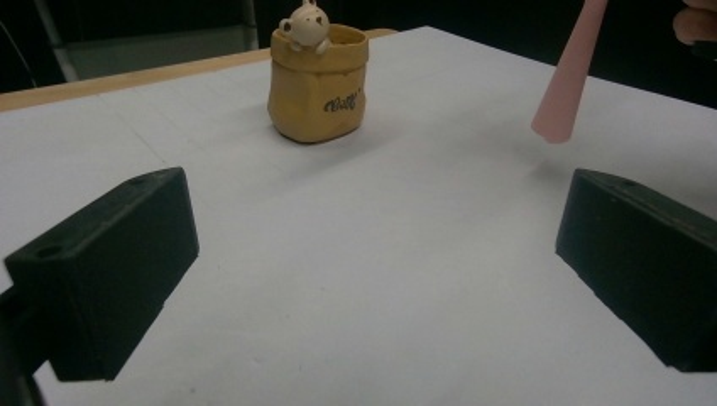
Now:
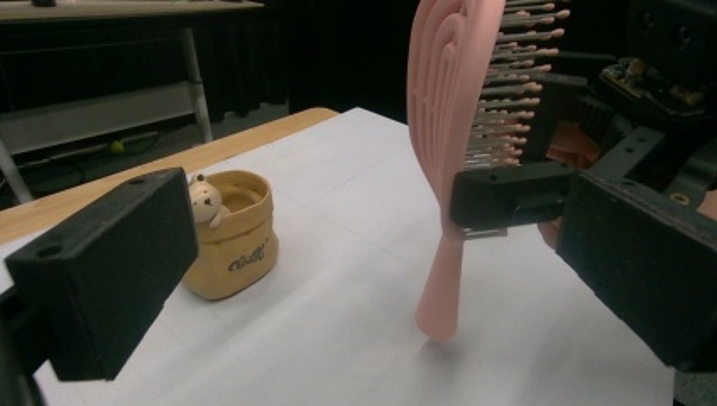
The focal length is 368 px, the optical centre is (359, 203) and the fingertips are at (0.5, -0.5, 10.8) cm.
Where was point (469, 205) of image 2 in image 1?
out of view
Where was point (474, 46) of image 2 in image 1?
out of view
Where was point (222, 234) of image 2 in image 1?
[325, 65]
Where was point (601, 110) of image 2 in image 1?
out of view
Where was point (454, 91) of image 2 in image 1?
out of view
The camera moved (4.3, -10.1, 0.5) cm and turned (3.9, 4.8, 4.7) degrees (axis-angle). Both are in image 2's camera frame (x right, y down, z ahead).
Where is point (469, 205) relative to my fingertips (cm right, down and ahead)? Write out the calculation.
In image 1: out of view, so can't triangulate
Estimated depth ≈ 12.9 cm
Right of the camera = (x - centre x) * depth / focal length = (469 - 359) * 12.9 / 368 = 3.9 cm
Down from the camera = (y - centre y) * depth / focal length = (205 - 203) * 12.9 / 368 = 0.1 cm
From the fingertips = (right, down, depth) - fingertips = (3.9, 0.1, 12.9) - (0.5, -0.5, 10.8) = (3.4, 0.6, 2.1) cm
Would closing now pinch that exact spot? no
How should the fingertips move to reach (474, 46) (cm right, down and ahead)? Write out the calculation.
In image 1: out of view, so can't triangulate
Estimated depth ≈ 11.1 cm
Right of the camera = (x - centre x) * depth / focal length = (474 - 359) * 11.1 / 368 = 3.5 cm
Down from the camera = (y - centre y) * depth / focal length = (46 - 203) * 11.1 / 368 = -4.7 cm
From the fingertips = (right, down, depth) - fingertips = (3.5, -4.7, 11.1) - (0.5, -0.5, 10.8) = (3.0, -4.2, 0.3) cm
Would closing now pinch that exact spot? no
